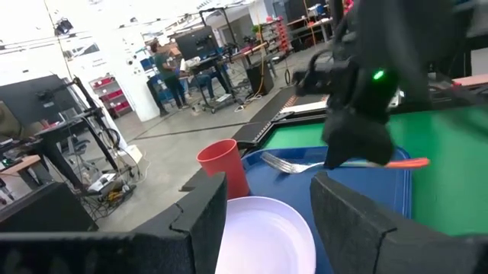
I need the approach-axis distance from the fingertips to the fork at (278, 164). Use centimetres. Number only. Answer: 40.4
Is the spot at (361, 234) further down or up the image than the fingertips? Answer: down
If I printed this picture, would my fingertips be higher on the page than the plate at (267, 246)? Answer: yes
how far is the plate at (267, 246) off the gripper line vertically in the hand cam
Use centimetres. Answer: 21.8 down
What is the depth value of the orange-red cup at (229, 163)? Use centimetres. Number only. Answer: 46.5
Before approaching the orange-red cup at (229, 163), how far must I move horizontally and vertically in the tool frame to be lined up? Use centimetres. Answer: 4.2 left; 14.6 down
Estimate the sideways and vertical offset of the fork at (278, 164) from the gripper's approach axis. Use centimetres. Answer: 6.1 right; 18.5 down
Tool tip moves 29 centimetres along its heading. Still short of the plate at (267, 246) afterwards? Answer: no
